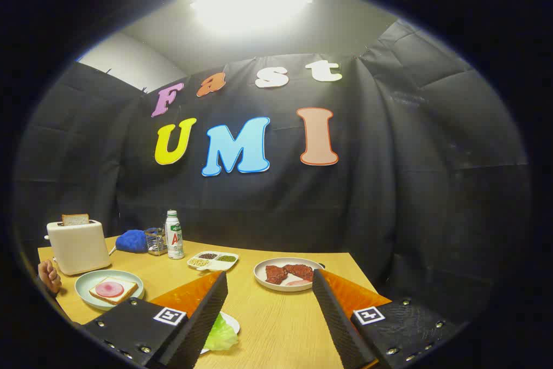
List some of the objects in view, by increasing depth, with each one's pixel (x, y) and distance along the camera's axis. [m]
- brown meat slice: [275, 275], 0.432 m
- pan with meat: [287, 274], 0.440 m
- brown meat slice: [304, 271], 0.444 m
- white plate: [259, 273], 0.456 m
- white divided dish: [214, 265], 0.507 m
- blue cloth: [132, 241], 0.552 m
- white bottle: [173, 231], 0.564 m

